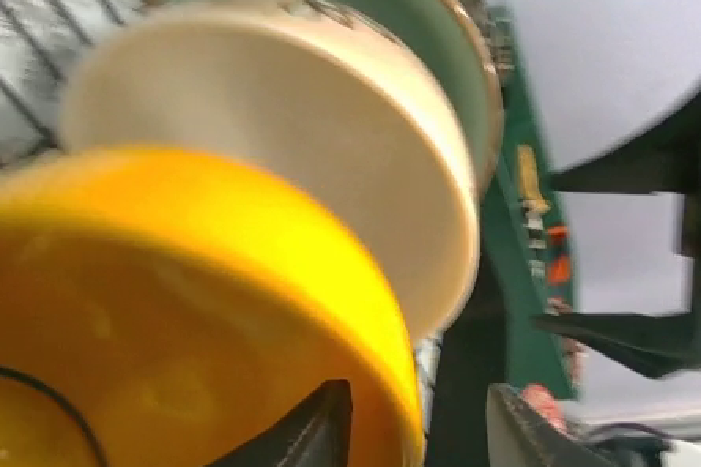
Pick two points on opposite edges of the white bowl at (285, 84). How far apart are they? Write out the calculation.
Real span ≈ 9.2 cm
Edge pixels: (122, 30), (477, 228)
Span in the image = √((477 − 122)² + (228 − 30)²) = 406 px
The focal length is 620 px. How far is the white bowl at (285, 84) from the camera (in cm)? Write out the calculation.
Distance = focal length × real span / span in the image = 620 × 9.2 / 406 = 14.0 cm
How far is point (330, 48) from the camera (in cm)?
13.4
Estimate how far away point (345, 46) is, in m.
0.139
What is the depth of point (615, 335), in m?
0.310
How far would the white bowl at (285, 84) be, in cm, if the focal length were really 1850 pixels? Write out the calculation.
Distance = focal length × real span / span in the image = 1850 × 9.2 / 406 = 41.9 cm
